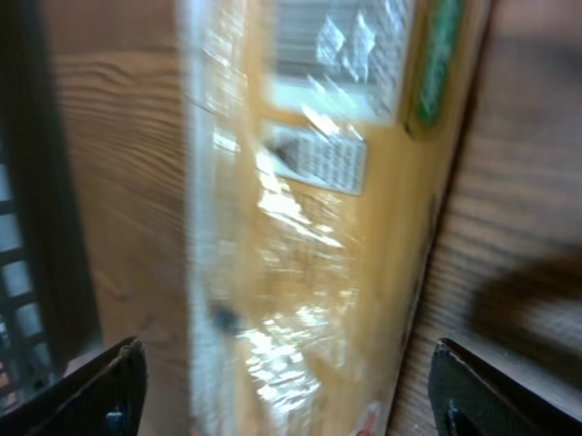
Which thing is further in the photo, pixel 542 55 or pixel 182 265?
pixel 182 265

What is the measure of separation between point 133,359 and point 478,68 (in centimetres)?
9.9

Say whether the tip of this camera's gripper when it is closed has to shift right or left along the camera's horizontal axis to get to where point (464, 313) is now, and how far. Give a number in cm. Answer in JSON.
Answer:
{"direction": "right", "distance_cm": 4.5}

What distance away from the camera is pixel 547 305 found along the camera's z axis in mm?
85

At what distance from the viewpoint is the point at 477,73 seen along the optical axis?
0.274 feet

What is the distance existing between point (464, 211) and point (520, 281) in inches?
0.77

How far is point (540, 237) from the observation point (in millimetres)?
83

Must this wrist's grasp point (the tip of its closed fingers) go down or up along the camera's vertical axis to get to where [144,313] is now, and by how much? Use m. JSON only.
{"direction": "down", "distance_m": 0.026}

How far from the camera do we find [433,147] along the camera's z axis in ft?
0.275

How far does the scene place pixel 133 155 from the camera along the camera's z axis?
205 millimetres

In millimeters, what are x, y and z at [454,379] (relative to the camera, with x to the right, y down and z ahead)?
(34, 33, 81)

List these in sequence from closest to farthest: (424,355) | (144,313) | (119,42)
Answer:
(424,355)
(119,42)
(144,313)

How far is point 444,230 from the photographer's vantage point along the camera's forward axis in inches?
3.84

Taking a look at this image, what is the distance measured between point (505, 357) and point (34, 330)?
33.4 cm

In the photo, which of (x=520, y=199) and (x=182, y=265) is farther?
(x=182, y=265)

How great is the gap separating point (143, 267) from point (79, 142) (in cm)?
9.8

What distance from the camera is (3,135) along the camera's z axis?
0.268m

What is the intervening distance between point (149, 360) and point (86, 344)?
12.5cm

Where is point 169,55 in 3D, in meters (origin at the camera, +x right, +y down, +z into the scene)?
(-0.050, -0.067, 0.160)

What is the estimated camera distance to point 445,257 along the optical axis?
0.099m

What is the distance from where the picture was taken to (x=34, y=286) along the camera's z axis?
301 mm

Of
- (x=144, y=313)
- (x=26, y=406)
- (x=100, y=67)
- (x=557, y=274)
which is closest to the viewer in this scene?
(x=26, y=406)

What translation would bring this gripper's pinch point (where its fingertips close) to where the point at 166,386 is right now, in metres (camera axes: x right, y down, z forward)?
(-0.080, 0.076, 0.159)

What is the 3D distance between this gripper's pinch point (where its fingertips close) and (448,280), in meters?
0.045

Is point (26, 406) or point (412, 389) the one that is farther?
point (412, 389)

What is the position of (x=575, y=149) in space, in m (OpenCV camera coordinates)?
(0.054, -0.013, 0.075)

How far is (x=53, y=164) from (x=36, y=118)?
36 mm
